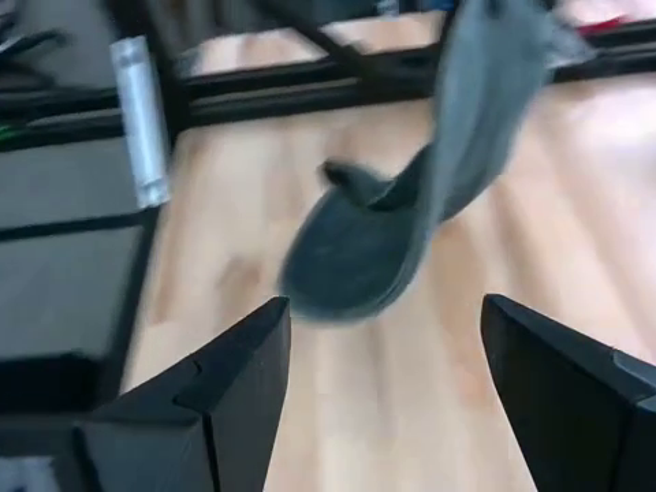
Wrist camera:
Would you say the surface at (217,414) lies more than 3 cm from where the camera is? Yes.
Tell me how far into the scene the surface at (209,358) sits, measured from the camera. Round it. 8 cm, roughly.
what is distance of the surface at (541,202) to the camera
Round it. Around 38 cm.
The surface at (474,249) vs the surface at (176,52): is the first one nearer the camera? Yes.
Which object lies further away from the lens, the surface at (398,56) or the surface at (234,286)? The farther one is the surface at (398,56).
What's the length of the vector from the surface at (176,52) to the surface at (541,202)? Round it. Roughly 39 cm in a straight line.
